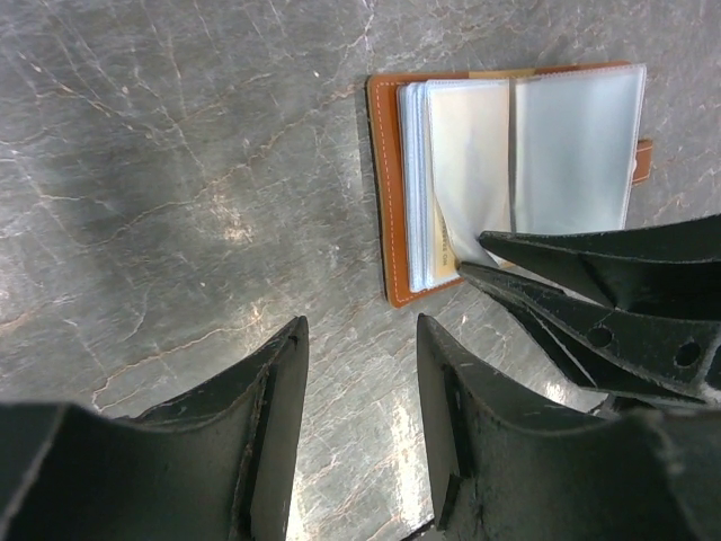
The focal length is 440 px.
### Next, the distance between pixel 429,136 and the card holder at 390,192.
3.0 centimetres

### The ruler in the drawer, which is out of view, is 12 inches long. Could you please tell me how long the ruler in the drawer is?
The ruler in the drawer is 12 inches long.

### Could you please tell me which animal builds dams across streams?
The beaver.

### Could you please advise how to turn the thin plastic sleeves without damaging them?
Lift them gently by the edge.

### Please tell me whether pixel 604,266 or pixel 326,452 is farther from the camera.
Pixel 326,452

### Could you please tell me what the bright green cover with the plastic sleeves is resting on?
The cover is brown, and it's on a grey surface.

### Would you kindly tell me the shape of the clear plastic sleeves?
The clear plastic sleeves are rectangular.

